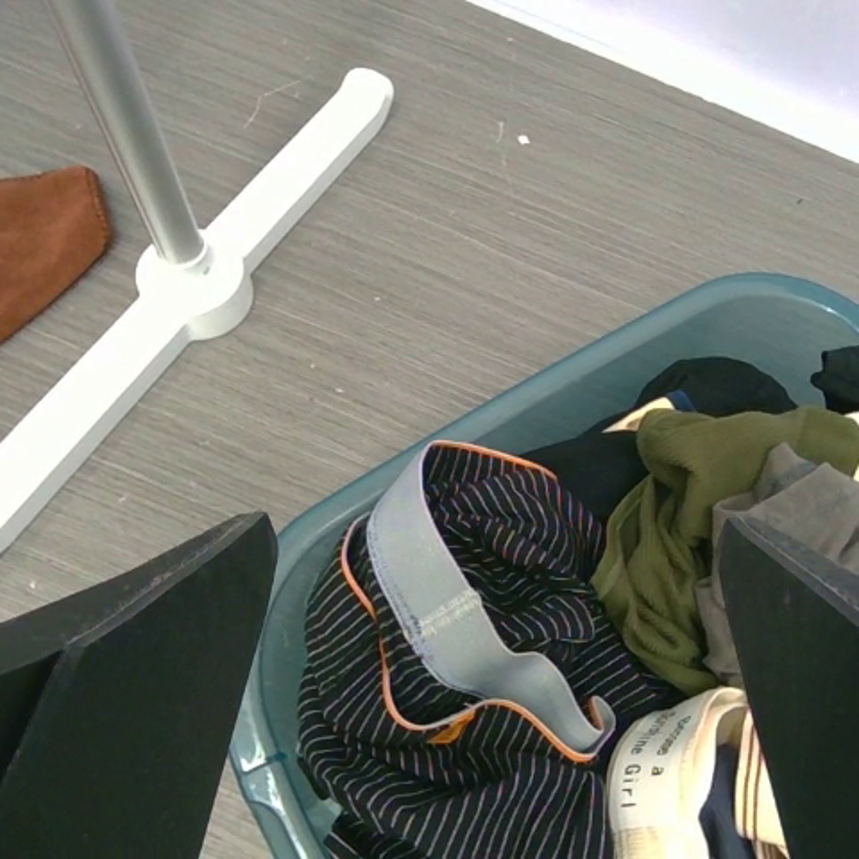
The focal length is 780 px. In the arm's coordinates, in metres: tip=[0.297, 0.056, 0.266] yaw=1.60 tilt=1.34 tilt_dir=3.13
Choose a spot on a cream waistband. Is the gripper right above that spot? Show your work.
Cream waistband: pixel (661, 770)
Going straight down, the gripper lands at: (433, 670)
Error right in the image ~ 0.082 m
Error up in the image ~ -0.033 m
Image right, in the arm's axes = (cos(yaw), sin(yaw)) = (cos(1.60), sin(1.60)) = (-0.029, 1.000)
Image up, in the arm's axes = (-sin(yaw), cos(yaw)) = (-1.000, -0.029)
Move = error right * image right + error up * image up = 0.082 * (-0.029, 1.000) + (-0.033) * (-1.000, -0.029) = (0.031, 0.083) m
Target = tip + move = (0.297, 0.056) + (0.031, 0.083) = (0.328, 0.139) m
Length of the move = sqrt(0.031**2 + 0.083**2) = 0.089 m
Lined up (within 0.02 m)? 0.089 >= 0.02, so no
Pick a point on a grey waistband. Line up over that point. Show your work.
Grey waistband: pixel (457, 632)
Going straight down, the gripper lands at: (433, 670)
Error right in the image ~ 0.007 m
Error up in the image ~ 0.012 m
Image right, in the arm's axes = (cos(yaw), sin(yaw)) = (cos(1.60), sin(1.60)) = (-0.029, 1.000)
Image up, in the arm's axes = (-sin(yaw), cos(yaw)) = (-1.000, -0.029)
Move = error right * image right + error up * image up = 0.007 * (-0.029, 1.000) + 0.012 * (-1.000, -0.029) = (-0.012, 0.007) m
Target = tip + move = (0.297, 0.056) + (-0.012, 0.007) = (0.285, 0.063) m
Length of the move = sqrt((-0.012)**2 + 0.007**2) = 0.014 m
Lined up to begin with (within 0.02 m)? 0.014 < 0.02, so yes
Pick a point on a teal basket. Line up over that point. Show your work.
Teal basket: pixel (759, 305)
Going straight down, the gripper lands at: (433, 670)
Error right in the image ~ 0.163 m
Error up in the image ~ 0.190 m
Image right, in the arm's axes = (cos(yaw), sin(yaw)) = (cos(1.60), sin(1.60)) = (-0.029, 1.000)
Image up, in the arm's axes = (-sin(yaw), cos(yaw)) = (-1.000, -0.029)
Move = error right * image right + error up * image up = 0.163 * (-0.029, 1.000) + 0.190 * (-1.000, -0.029) = (-0.195, 0.157) m
Target = tip + move = (0.297, 0.056) + (-0.195, 0.157) = (0.102, 0.213) m
Length of the move = sqrt((-0.195)**2 + 0.157**2) = 0.250 m
Lined up to begin with (within 0.02 m)? 0.250 >= 0.02, so no
